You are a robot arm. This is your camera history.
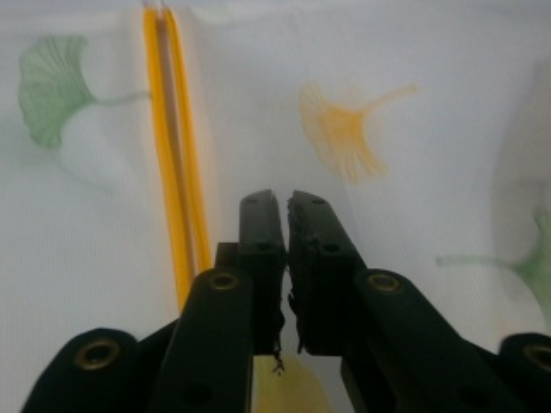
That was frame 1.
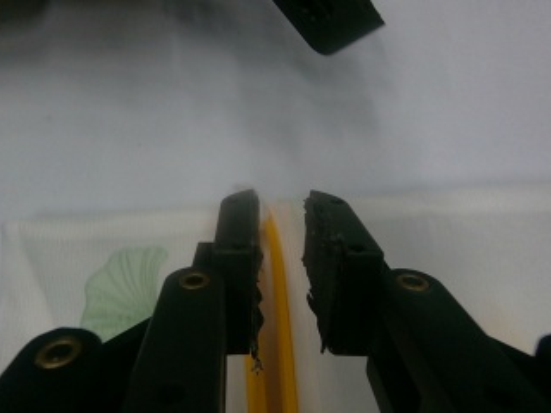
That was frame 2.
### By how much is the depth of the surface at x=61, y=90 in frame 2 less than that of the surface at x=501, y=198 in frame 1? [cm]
2.7 cm

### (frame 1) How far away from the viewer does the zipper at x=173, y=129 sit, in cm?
17.2 cm

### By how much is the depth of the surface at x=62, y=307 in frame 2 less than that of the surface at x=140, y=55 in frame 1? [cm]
4.6 cm

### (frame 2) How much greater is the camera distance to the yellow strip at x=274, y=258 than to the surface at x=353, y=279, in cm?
6.8 cm

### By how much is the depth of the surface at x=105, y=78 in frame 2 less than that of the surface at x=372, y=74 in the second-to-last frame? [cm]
3.2 cm

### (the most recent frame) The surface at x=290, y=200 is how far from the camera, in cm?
16.3 cm

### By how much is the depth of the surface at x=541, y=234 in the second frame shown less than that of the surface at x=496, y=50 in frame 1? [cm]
5.4 cm

